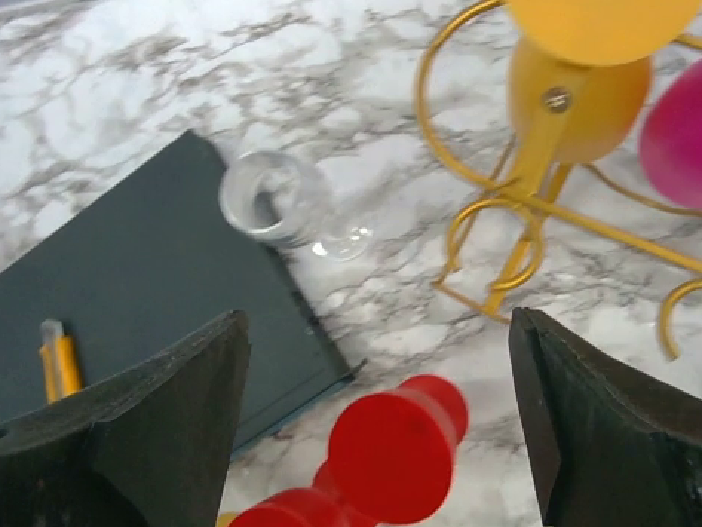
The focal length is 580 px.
<question>closer to camera: pixel (186,364) or pixel (489,220)?</question>
<answer>pixel (186,364)</answer>
<question>depth from camera for pixel (431,107)
(Unit: cm) A rough figure will do. Just the number.</question>
<answer>56</answer>
<question>Of pixel (27,30) and pixel (437,2), which lies nearer to the camera?</question>
<answer>pixel (437,2)</answer>
<question>How far is pixel (189,14) from me, looking through this camera, in cm? A rough figure will do. Just the number.</question>
<answer>65</answer>
<question>what is distance of pixel (122,506) to the camera
(Unit: cm) A rough figure will do. Just the number.</question>
<answer>9</answer>
<question>Based on this photo, what's the distance between pixel (186,364) and pixel (437,2), in cm? A rough figure will do. Just the number.</question>
<answer>55</answer>
